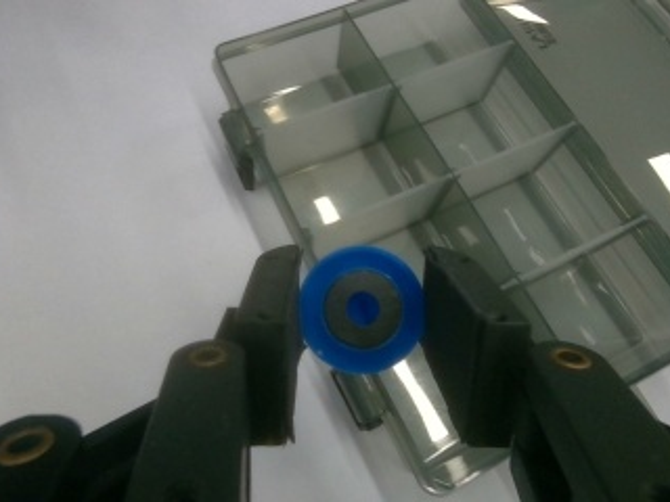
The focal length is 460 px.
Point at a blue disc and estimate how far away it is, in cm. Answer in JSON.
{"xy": [354, 262], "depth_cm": 8.8}
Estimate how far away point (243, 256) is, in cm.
20.7
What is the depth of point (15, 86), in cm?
23.3
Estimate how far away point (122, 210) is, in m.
0.21
